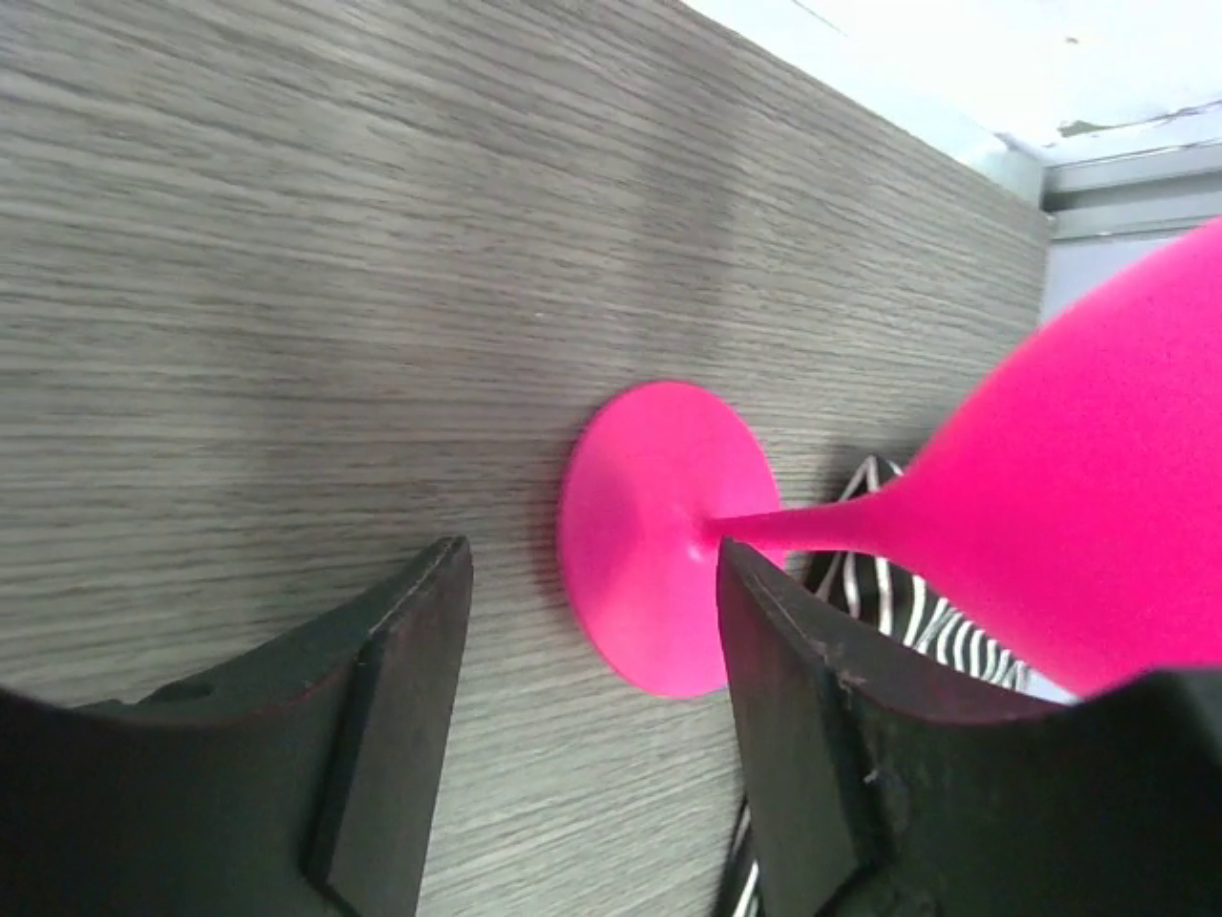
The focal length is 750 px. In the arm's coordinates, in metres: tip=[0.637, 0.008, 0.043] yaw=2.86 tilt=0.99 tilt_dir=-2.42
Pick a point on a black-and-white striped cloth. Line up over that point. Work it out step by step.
Black-and-white striped cloth: at (867, 587)
Where the gripper would land: (536, 542)
Gap right in the picture ≈ 0.104 m
Gap up in the picture ≈ -0.023 m
Picture right, in the arm's axes = (cos(yaw), sin(yaw)) = (cos(2.86), sin(2.86)) = (-0.961, 0.278)
Picture up, in the arm's axes = (-sin(yaw), cos(yaw)) = (-0.278, -0.961)
Move = gap right × picture right + gap up × picture up = 0.104 × (-0.961, 0.278) + (-0.023) × (-0.278, -0.961) = (-0.094, 0.051) m
New position = tip + move = (0.637, 0.008) + (-0.094, 0.051) = (0.543, 0.059) m
Distance to move = √((-0.094)² + 0.051²) = 0.107 m
Lined up already (within 0.02 m)? 0.107 ≥ 0.02, so no
